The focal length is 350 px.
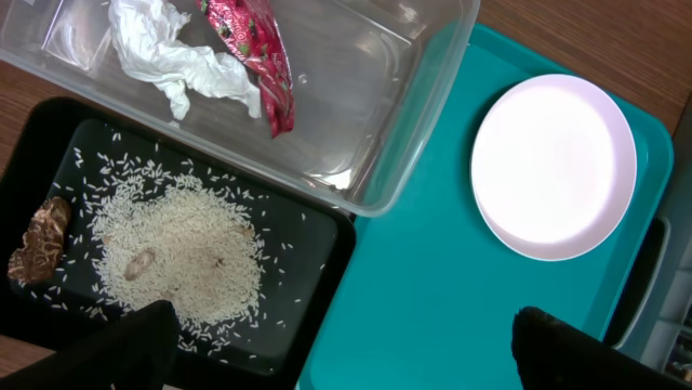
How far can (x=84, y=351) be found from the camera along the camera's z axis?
0.212 feet

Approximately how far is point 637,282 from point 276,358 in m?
0.386

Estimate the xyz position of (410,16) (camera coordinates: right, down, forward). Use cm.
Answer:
(5.9, -17.1, 33.4)

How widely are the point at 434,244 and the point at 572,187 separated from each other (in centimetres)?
16.6

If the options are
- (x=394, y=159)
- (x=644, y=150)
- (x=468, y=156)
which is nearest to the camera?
(x=394, y=159)

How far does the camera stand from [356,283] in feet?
1.133

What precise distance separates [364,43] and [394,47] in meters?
0.028

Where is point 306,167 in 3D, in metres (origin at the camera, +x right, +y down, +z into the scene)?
(-0.039, -0.027, 0.333)

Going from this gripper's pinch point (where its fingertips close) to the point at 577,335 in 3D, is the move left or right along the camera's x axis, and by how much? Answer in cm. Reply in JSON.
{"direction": "right", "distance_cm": 5.0}

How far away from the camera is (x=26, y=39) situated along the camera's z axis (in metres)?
0.287

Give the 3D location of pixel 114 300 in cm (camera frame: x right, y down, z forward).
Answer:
(-20.9, 9.3, 31.0)

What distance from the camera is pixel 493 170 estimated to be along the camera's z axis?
358mm

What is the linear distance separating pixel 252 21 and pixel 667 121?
1.512 feet

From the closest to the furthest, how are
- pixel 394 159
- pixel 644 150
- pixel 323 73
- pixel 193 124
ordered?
pixel 394 159
pixel 193 124
pixel 323 73
pixel 644 150

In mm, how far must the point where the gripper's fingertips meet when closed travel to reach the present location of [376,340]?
281

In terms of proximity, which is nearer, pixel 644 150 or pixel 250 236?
pixel 250 236

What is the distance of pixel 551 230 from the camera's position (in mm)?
373

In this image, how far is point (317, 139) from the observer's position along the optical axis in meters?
0.332

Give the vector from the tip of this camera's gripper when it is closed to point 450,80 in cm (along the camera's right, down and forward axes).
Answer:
(7.2, -11.4, 14.8)

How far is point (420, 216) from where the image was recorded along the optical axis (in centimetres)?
35.2

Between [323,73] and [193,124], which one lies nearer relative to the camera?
[193,124]

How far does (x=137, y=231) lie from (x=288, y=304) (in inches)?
5.92

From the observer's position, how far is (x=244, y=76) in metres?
0.291

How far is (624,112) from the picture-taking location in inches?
14.80

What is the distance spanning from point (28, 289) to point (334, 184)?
0.922ft

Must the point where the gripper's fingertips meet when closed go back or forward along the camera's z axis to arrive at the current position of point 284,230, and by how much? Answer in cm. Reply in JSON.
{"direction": "forward", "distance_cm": 23.6}

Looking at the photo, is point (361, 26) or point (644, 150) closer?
point (361, 26)
